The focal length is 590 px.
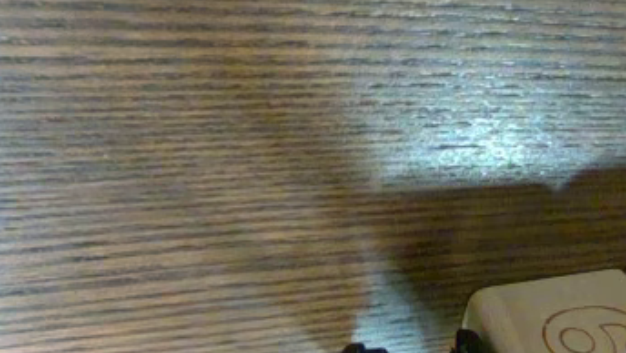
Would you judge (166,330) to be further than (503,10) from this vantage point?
Yes

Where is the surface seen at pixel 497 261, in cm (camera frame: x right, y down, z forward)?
(3.0, 1.4, 9.3)

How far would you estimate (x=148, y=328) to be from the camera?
89 mm

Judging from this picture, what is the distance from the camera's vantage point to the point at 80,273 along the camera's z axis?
0.265ft

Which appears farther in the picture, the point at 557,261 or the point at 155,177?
the point at 557,261

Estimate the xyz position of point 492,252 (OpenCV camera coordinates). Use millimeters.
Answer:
(29, 12, 91)

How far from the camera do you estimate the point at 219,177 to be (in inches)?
2.97

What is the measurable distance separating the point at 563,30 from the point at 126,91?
0.052 metres

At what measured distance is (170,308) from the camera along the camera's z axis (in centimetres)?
8.7

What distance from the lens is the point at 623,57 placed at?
7.4 centimetres

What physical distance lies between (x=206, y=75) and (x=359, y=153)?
0.021 meters

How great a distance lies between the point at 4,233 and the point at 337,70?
44 millimetres

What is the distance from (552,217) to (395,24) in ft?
0.141

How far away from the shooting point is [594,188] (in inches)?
3.43

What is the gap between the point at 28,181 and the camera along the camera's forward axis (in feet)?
0.236

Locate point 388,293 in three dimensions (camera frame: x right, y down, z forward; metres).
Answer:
(0.012, 0.018, 0.093)

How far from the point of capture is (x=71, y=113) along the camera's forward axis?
68mm

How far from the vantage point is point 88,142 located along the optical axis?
7.0cm

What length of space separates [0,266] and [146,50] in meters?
0.035
